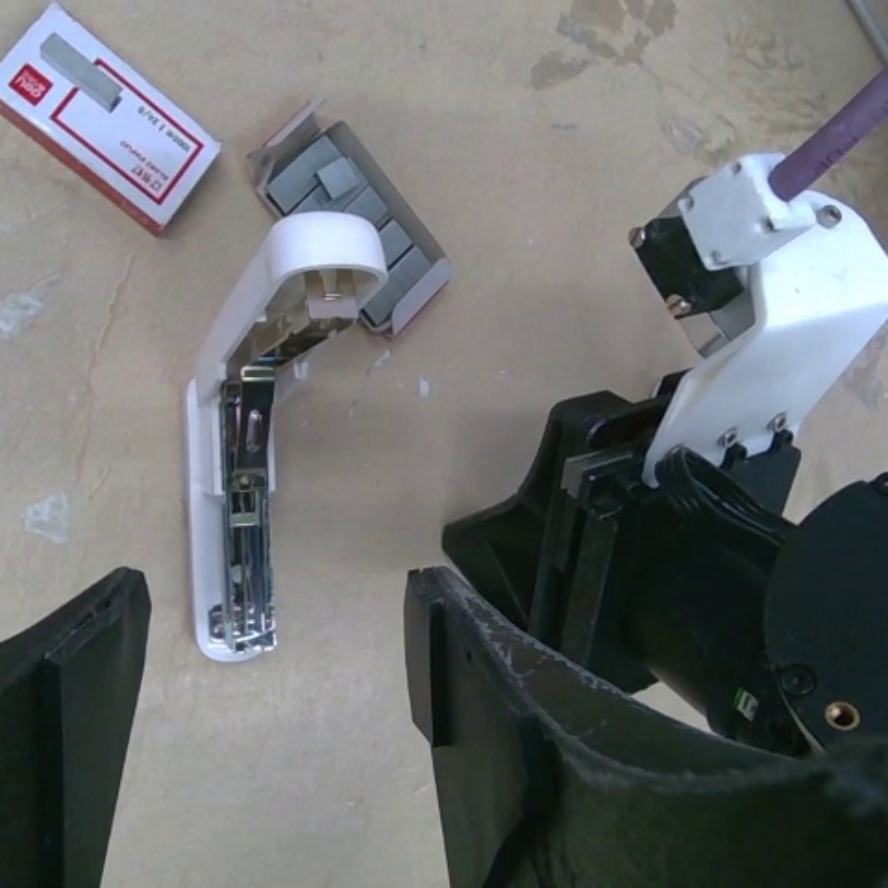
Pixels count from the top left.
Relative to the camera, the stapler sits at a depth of 26.7 centimetres.
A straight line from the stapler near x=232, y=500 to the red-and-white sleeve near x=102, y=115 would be 13.2 centimetres long.
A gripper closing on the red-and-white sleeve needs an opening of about 3.8 centimetres.
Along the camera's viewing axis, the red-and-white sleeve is 25.6 centimetres out.
